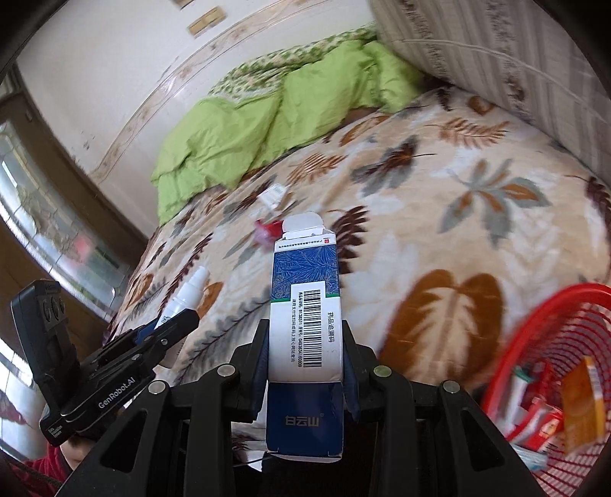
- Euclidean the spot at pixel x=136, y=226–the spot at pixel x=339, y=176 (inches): 52.1
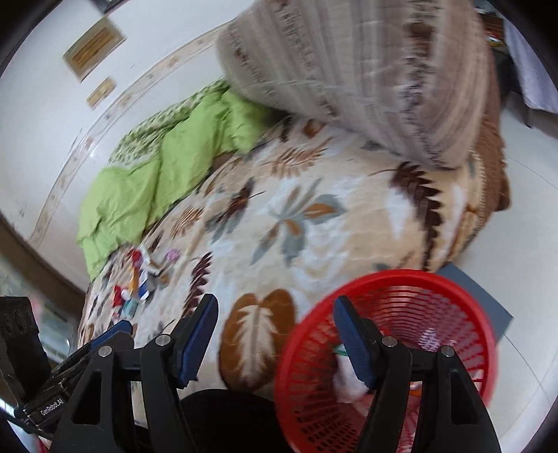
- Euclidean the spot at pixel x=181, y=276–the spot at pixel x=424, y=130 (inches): 18.4
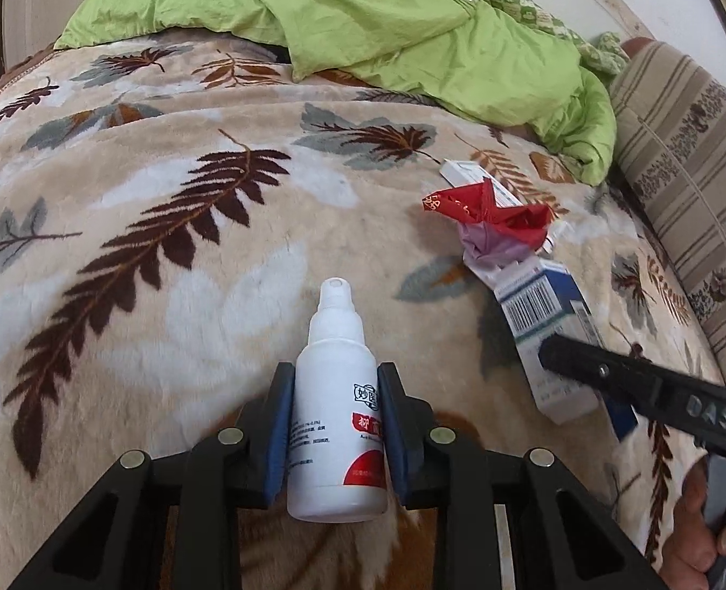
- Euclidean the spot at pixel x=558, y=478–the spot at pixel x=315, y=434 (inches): 2.6
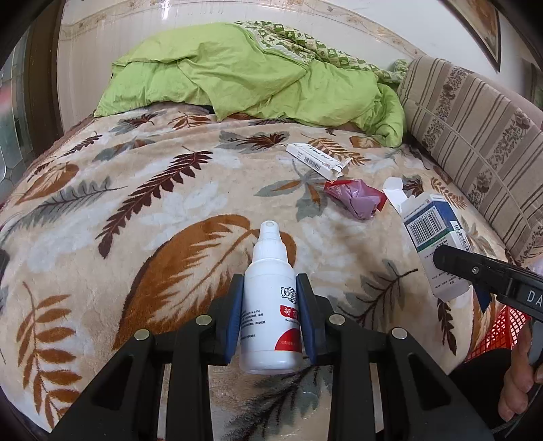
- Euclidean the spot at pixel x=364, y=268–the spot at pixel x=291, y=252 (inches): 3.0
